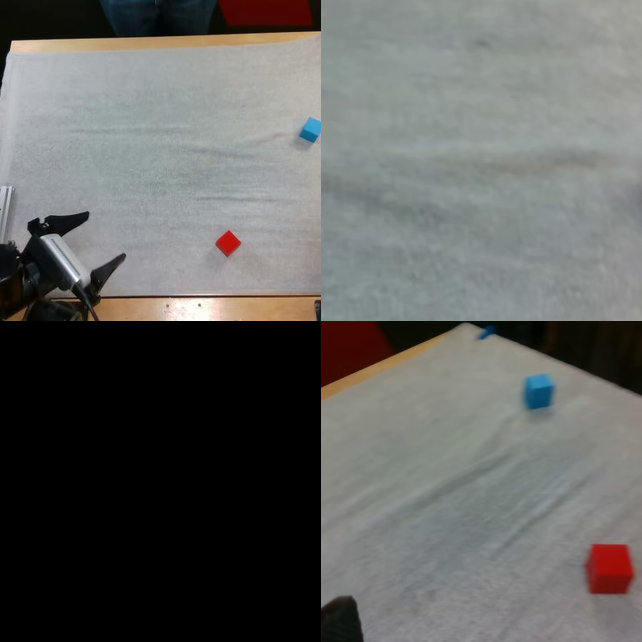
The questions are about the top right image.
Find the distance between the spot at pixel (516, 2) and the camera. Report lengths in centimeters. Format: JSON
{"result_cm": 58.7}
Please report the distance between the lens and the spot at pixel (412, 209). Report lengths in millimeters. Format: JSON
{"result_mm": 484}
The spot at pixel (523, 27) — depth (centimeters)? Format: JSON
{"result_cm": 57.2}
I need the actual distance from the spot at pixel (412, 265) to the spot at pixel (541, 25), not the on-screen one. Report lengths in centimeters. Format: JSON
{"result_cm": 19.9}
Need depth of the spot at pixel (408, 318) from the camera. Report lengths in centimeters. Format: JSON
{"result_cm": 44.1}
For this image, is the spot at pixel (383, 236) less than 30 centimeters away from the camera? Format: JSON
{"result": false}
